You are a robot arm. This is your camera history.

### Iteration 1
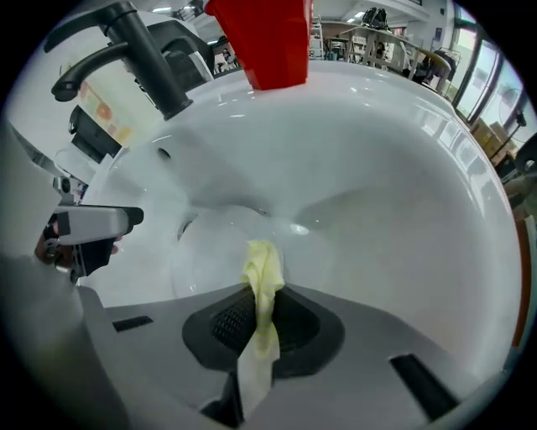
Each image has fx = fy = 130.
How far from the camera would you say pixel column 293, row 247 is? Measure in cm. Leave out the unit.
13.7
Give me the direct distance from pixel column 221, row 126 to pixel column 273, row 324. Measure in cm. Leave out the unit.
17.3
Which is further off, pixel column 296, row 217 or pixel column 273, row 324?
pixel column 296, row 217

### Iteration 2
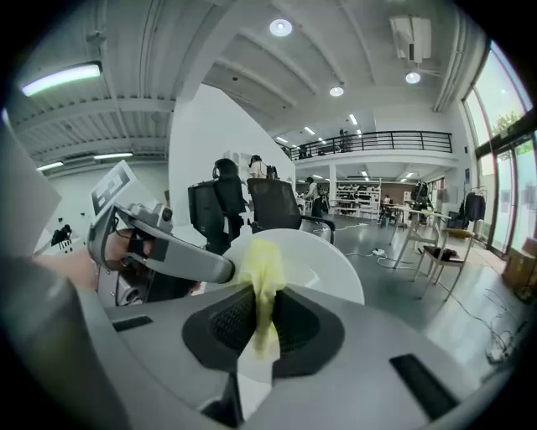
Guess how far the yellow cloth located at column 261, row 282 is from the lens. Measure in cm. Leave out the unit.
9.3
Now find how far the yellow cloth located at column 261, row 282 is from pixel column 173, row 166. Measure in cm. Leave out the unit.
199.3
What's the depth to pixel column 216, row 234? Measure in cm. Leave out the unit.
139.4
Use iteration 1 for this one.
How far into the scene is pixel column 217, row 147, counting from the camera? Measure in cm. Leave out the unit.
10.1

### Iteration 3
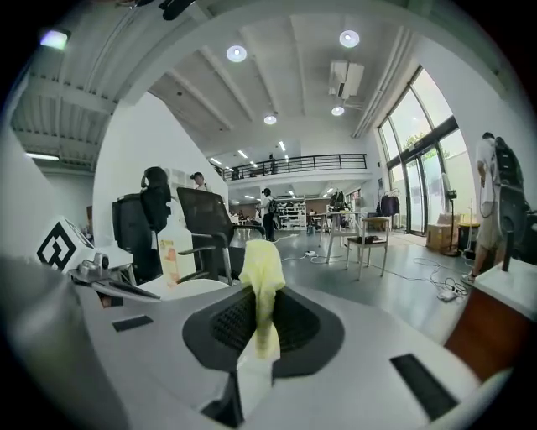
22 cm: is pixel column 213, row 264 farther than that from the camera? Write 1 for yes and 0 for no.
1

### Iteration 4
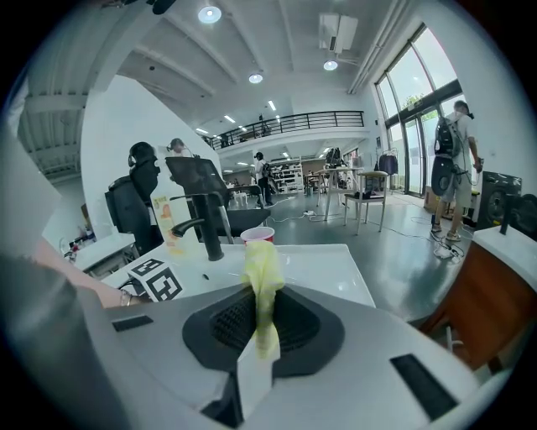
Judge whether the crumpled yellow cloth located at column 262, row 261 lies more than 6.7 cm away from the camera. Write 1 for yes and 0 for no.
1
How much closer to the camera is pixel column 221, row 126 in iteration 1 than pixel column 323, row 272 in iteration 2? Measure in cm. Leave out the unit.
2.7
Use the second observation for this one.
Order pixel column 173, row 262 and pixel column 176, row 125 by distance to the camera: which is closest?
pixel column 173, row 262
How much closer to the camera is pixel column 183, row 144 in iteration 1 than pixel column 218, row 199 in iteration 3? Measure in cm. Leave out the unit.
107.5
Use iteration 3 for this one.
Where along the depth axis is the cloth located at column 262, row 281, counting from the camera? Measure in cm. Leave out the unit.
9.3
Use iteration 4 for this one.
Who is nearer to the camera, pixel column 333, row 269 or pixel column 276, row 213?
pixel column 333, row 269
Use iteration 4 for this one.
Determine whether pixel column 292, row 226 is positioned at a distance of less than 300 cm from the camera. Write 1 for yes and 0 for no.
1
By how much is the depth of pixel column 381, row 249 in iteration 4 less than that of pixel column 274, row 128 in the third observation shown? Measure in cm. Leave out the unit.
412.9
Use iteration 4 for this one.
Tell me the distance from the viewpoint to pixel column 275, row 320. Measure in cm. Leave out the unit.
9.2
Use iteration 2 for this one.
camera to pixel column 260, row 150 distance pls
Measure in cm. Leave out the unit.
319.6
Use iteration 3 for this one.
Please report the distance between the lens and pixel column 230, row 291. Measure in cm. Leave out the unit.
8.1
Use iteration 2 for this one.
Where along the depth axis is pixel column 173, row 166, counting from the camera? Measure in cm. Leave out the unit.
140.2
